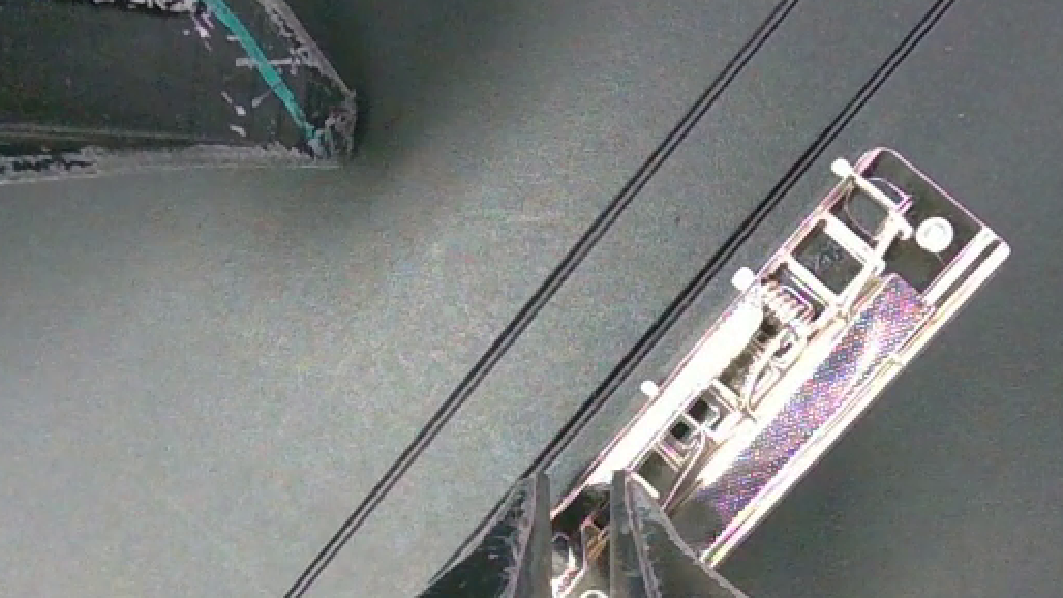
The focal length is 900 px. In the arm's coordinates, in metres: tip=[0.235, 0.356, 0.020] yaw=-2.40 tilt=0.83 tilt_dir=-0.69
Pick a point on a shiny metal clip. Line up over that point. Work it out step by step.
Shiny metal clip: at (832, 317)
Spot straight below the gripper: (594, 486)
Gap right in the image ≈ 0.041 m
Gap up in the image ≈ 0.030 m
Image right, in the arm's axes = (cos(yaw), sin(yaw)) = (cos(-2.40), sin(-2.40)) = (-0.737, -0.675)
Image up, in the arm's axes = (-sin(yaw), cos(yaw)) = (0.675, -0.737)
Move = gap right × image right + gap up × image up = 0.041 × (-0.737, -0.675) + 0.030 × (0.675, -0.737) = (-0.010, -0.050) m
Goal = tip + move = (0.235, 0.356) + (-0.010, -0.050) = (0.225, 0.306) m
Distance to move = √((-0.010)² + (-0.050)²) = 0.051 m
Lined up already (within 0.02 m)? 0.051 ≥ 0.02, so no
